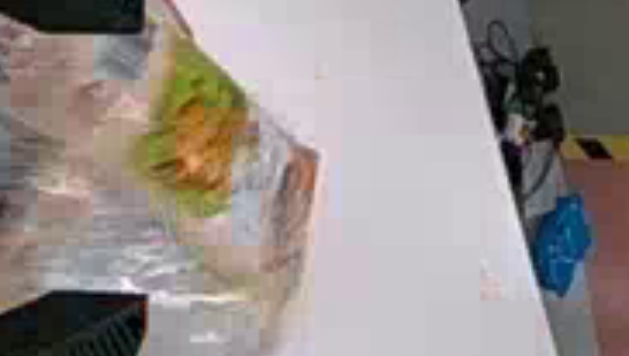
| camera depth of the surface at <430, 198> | 0.55 metres |
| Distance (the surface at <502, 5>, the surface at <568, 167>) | 0.73 metres |
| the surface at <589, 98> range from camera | 2.29 metres |
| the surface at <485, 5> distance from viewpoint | 2.05 metres |
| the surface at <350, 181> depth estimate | 0.47 metres |
